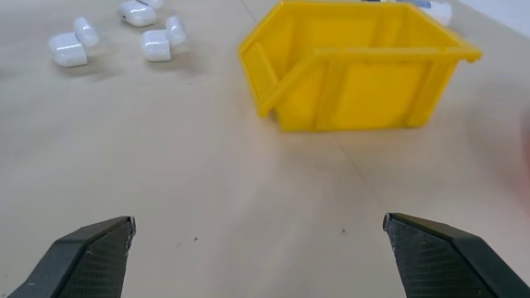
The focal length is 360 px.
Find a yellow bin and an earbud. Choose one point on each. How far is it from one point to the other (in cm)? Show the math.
Yellow bin: at (335, 66), depth ≈ 26.5 cm
Earbud: at (66, 46), depth ≈ 36.9 cm
Gap in the image plane ≈ 25.6 cm
Depth gap = 36.9 − 26.5 = 10.4 cm
Distance = √(gap in the image plane² + depth gap²) = √(25.6² + 10.4²) = 27.6 cm
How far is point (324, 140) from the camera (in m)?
0.30
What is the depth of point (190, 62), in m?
0.40
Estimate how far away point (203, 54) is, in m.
0.41
